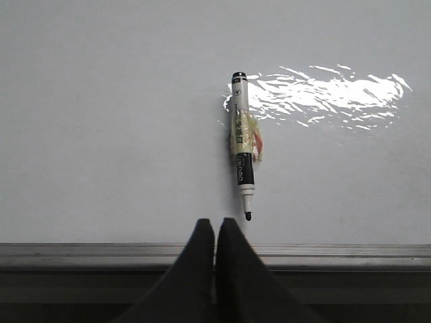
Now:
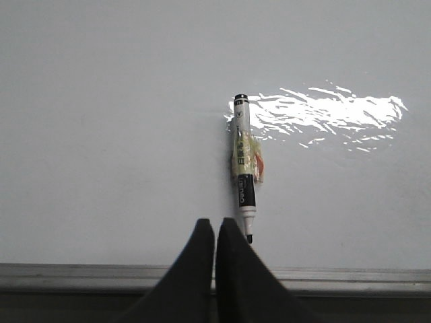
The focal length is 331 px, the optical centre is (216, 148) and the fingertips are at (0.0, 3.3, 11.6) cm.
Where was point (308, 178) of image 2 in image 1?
[308, 156]
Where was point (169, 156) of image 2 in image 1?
[166, 136]
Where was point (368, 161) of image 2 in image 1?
[368, 139]
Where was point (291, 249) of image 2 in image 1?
[290, 226]
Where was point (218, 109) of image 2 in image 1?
[216, 88]
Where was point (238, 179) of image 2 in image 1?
[237, 157]
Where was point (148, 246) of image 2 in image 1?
[146, 225]
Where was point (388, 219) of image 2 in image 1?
[388, 195]
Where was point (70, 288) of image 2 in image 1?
[70, 266]
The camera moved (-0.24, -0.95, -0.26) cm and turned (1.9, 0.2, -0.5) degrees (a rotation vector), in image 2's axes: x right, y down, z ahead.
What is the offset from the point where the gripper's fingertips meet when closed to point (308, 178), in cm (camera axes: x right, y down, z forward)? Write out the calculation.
Same point in image 1: (308, 156)
Lens distortion: small
Without the rotation = (308, 156) rotated by (-1.9, -0.2, 0.5) degrees = (307, 168)
Disparity in y = 168 − 178 = -10 px
Pixels from centre = 168 − 148 = 20 px
Depth = (focal length × move down − pixels from centre × move ahead) ÷ disparity = (331 × (-0.95) − 20 × (-0.26)) ÷ (-10) = (-314.45 − (-5.2)) ÷ (-10) = -309.25 ÷ (-10) = 30.9 cm
Right of the camera = (x − centre x) × depth ÷ focal length = (308 − 216) × 30.9 ÷ 331 = 8.6 cm
Down from the camera = (y − centre y) × depth ÷ focal length = (178 − 148) × 30.9 ÷ 331 = 2.8 cm
Offset = (right, down, depth) − fingertips = (8.6, 2.8, 30.9) − (0.0, 3.3, 11.6) = (8.6, -0.5, 19.3) cm
Would closing now pinch that exact spot? no
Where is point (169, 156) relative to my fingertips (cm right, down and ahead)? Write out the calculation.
Same point in image 1: (166, 136)
Lens distortion: small
Without the rotation = (166, 136) rotated by (-1.9, -0.2, 0.5) degrees = (165, 147)
Disparity in y = 147 − 156 = -9 px, too small to triangulate
Depth ≈ 32.2 cm
Right of the camera = (x − centre x) × depth ÷ focal length = (169 − 216) × 32.2 ÷ 331 = -4.6 cm
Down from the camera = (y − centre y) × depth ÷ focal length = (156 − 148) × 32.2 ÷ 331 = 0.8 cm
Offset = (right, down, depth) − fingertips = (-4.6, 0.8, 32.2) − (0.0, 3.3, 11.6) = (-4.6, -2.5, 20.6) cm
Would closing now pinch that exact spot? no
